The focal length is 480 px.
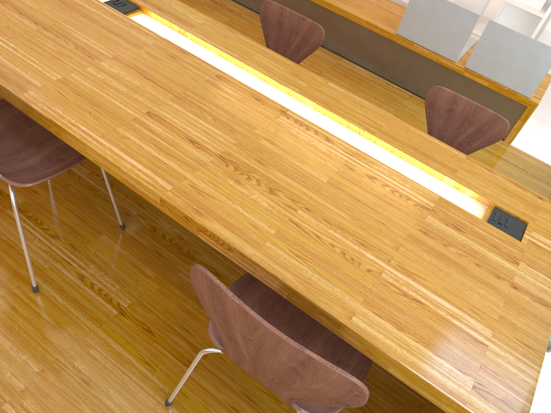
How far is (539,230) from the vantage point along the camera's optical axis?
4.13 feet

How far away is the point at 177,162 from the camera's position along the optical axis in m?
1.16

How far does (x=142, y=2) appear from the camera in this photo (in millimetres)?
1682

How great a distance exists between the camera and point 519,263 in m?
1.16

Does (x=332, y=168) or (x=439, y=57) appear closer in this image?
(x=332, y=168)

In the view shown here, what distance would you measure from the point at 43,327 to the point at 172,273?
0.43 metres

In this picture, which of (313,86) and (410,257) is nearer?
(410,257)

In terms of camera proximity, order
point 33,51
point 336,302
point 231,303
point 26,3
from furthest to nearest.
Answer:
point 26,3, point 33,51, point 336,302, point 231,303

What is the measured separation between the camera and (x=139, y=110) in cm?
127

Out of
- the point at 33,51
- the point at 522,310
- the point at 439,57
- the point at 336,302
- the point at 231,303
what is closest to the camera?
the point at 231,303

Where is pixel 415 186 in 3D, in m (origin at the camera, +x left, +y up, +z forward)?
(-0.38, 0.05, 1.28)

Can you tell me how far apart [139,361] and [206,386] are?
22 cm

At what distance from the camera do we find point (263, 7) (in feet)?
8.10

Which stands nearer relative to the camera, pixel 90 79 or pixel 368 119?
pixel 90 79

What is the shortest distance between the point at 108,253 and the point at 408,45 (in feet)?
8.43

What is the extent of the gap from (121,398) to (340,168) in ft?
2.91

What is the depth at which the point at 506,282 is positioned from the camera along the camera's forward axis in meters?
1.11

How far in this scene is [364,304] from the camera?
0.98 meters

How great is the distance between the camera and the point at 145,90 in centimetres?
133

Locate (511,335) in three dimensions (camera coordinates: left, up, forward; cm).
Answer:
(-50, -27, 100)

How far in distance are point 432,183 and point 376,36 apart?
2.39m

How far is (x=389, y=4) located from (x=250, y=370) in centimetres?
341

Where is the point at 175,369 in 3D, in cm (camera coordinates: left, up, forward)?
(30, -49, 143)
